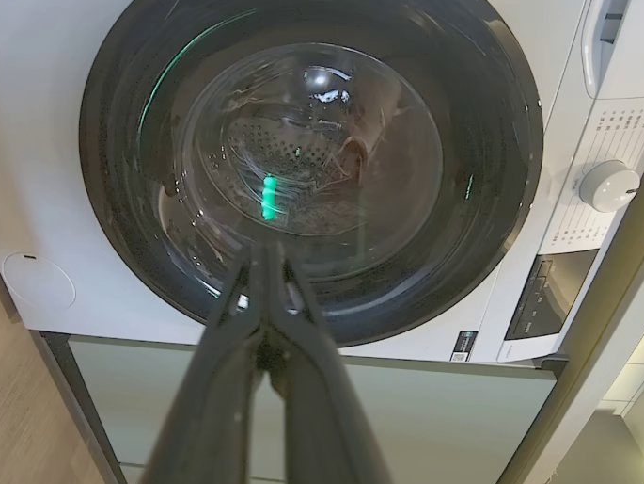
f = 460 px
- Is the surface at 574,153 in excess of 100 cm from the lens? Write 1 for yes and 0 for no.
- 0
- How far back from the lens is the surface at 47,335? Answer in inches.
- 29.2 in
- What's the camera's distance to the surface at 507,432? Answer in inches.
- 31.8 in
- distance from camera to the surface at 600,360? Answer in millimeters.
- 669 mm
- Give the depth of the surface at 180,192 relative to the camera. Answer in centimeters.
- 51.0 cm
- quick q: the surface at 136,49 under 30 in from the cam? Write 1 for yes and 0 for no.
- 1
